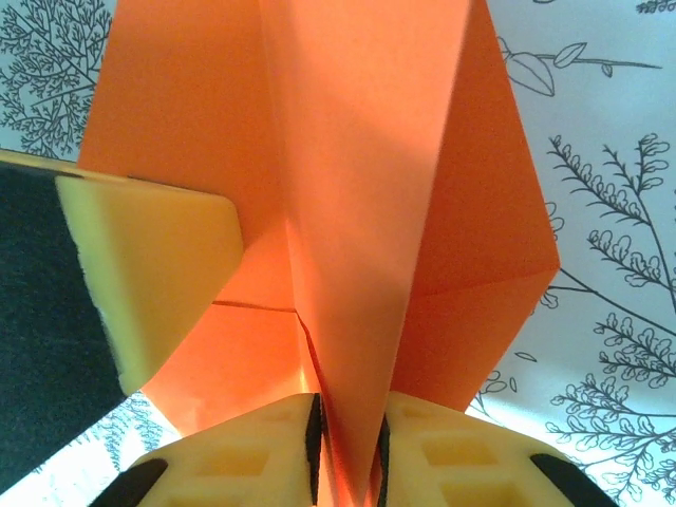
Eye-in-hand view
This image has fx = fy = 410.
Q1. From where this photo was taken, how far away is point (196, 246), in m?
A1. Roughly 0.080m.

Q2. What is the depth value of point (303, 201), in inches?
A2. Roughly 3.4in.

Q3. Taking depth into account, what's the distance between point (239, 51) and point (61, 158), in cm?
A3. Roughly 7.4cm.

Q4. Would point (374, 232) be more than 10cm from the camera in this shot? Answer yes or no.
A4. No.

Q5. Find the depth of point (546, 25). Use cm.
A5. Roughly 8.3cm.

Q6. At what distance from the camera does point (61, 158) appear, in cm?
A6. Roughly 12.7cm.

